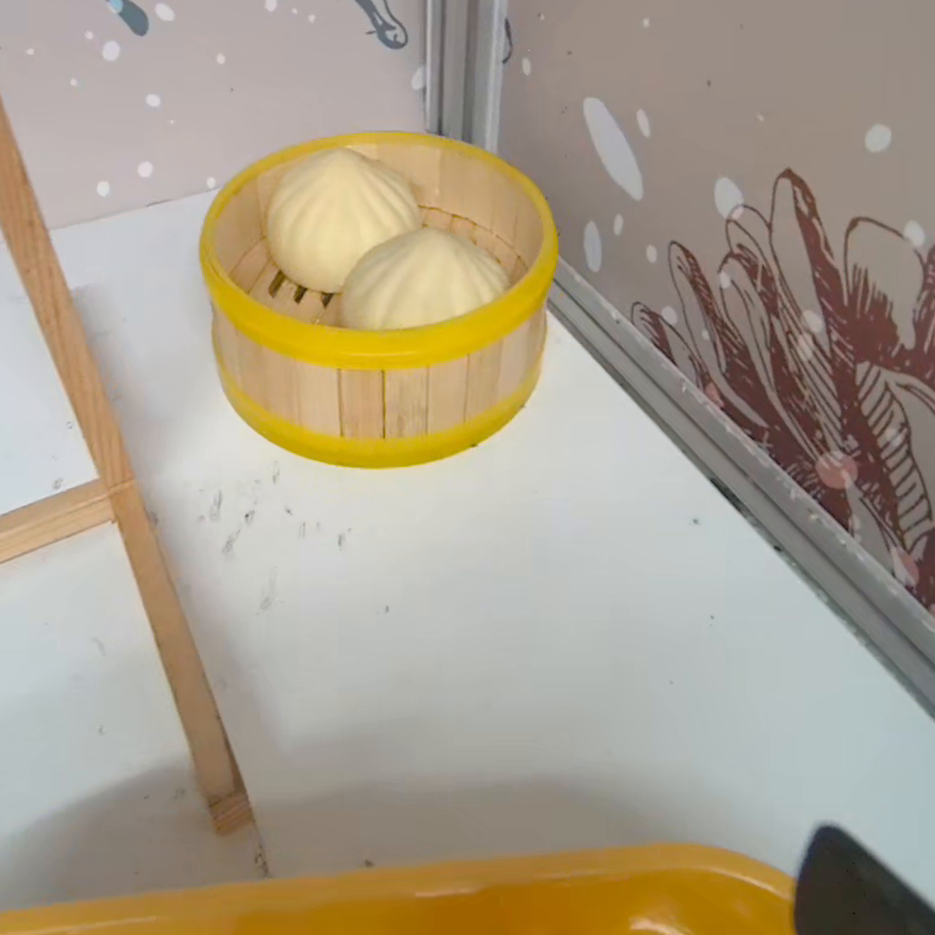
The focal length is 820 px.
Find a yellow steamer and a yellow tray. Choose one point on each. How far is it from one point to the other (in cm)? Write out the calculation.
Yellow steamer: pixel (378, 313), depth ≈ 33.6 cm
Yellow tray: pixel (345, 933), depth ≈ 19.2 cm
Difference in the image plane ≈ 15.1 cm
Depth difference = 33.6 - 19.2 = 14.4 cm
Straight-line distance = √(difference in the image plane² + depth difference²) = √(15.1² + 14.4²) = 20.9 cm
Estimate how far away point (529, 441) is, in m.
0.365
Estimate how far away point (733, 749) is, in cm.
26.9
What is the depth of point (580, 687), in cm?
28.5
